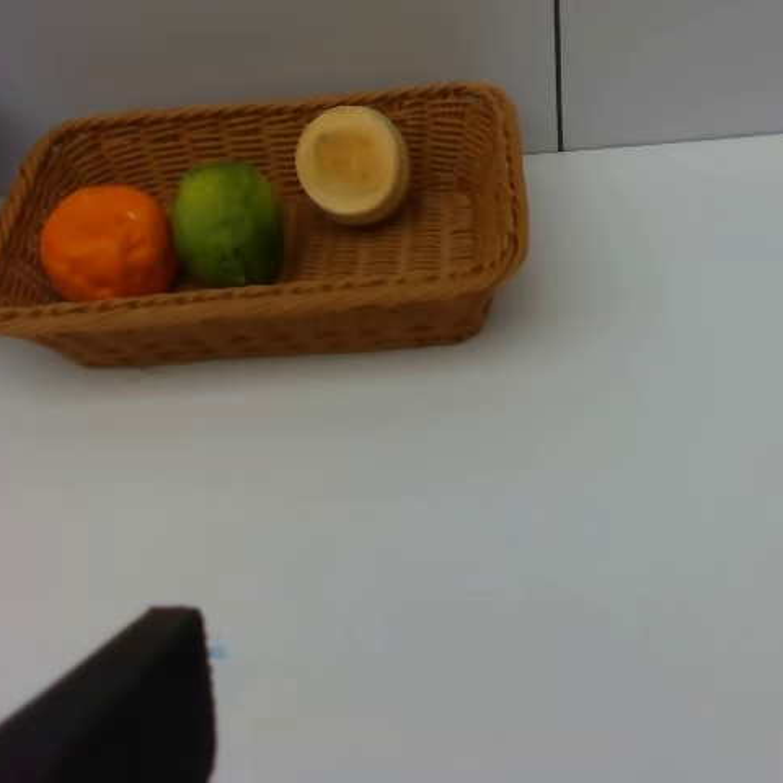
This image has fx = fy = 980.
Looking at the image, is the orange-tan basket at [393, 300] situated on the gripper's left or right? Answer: left
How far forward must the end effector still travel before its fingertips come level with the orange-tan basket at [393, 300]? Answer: 36.7 cm
